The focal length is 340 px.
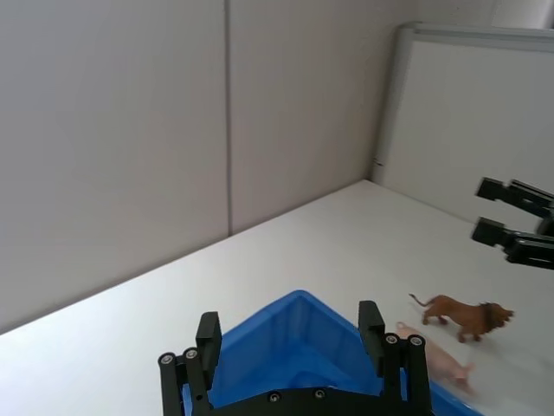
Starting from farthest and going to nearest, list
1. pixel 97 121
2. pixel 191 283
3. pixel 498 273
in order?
pixel 498 273
pixel 191 283
pixel 97 121

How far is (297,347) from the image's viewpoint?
40.8 cm

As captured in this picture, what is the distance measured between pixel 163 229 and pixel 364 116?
1.673 ft

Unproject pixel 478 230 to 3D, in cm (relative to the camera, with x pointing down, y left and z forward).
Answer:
(2.2, -15.3, 26.0)

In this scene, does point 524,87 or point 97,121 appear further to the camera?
point 524,87

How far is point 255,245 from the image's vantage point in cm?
58.8

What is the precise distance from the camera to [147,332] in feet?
1.362

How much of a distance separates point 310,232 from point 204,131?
271 mm

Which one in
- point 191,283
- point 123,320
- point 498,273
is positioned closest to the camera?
point 123,320

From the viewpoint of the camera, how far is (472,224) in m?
0.707

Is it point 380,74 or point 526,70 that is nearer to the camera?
point 526,70

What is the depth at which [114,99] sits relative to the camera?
391 mm

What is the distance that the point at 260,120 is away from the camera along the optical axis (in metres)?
0.563

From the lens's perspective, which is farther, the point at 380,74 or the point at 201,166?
the point at 380,74

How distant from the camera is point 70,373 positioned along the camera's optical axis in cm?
35.9

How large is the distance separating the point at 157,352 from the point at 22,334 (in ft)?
0.520

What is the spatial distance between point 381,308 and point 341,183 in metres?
0.389

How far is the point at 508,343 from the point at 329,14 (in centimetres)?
56.4

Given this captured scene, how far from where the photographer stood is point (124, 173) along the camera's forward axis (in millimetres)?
433

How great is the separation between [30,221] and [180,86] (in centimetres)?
23.7

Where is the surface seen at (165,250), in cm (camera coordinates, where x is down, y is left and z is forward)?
(7.4, 17.5, 52.9)

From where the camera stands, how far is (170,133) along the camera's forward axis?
458mm

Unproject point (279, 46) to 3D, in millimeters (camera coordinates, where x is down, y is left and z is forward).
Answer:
(-244, -1, 530)
